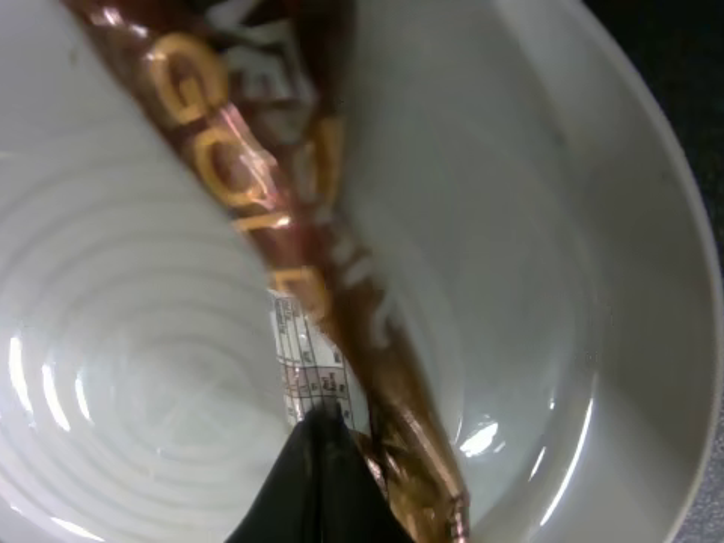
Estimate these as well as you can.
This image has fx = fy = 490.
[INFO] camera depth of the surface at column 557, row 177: 9.2 centimeters
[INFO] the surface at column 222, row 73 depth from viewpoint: 8.0 centimeters
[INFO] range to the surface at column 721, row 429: 11.5 centimeters
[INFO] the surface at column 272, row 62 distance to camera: 8.2 centimeters
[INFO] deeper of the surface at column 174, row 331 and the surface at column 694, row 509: the surface at column 694, row 509
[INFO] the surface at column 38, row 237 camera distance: 9.2 centimeters
